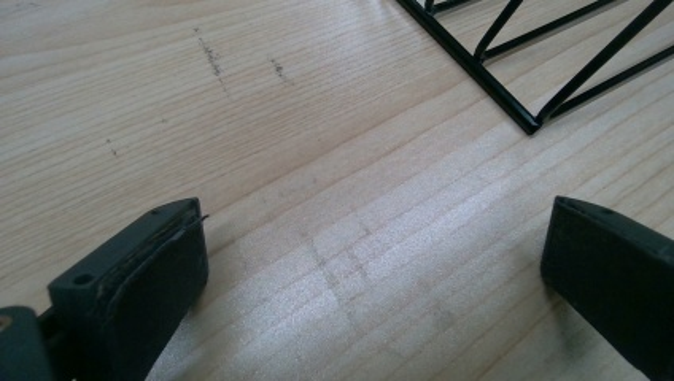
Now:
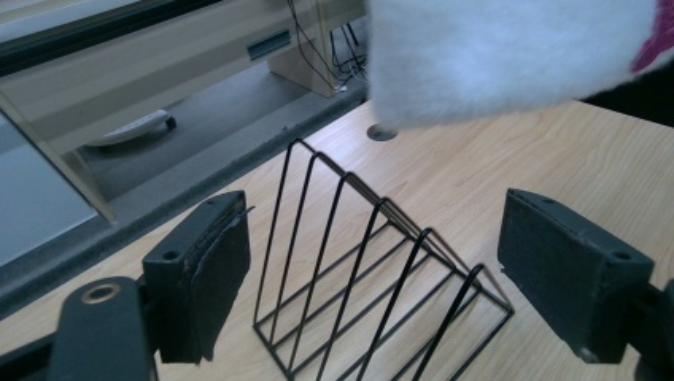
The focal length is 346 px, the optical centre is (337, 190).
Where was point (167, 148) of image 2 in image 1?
out of view
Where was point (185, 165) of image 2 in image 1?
out of view
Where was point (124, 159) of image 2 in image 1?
out of view
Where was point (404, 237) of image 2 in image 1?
out of view
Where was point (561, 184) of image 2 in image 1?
out of view
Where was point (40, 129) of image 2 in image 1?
out of view
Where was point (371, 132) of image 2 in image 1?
out of view
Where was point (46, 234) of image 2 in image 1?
out of view
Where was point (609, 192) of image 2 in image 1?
out of view
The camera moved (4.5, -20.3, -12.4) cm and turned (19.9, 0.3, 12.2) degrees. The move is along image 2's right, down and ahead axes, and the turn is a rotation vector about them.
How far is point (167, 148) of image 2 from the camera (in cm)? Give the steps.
Match in image 1: out of view, so can't triangulate
Depth by eye ≈ 166.0 cm
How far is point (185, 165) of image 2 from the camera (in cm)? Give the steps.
Match in image 1: out of view, so can't triangulate
Depth by eye ≈ 154.0 cm
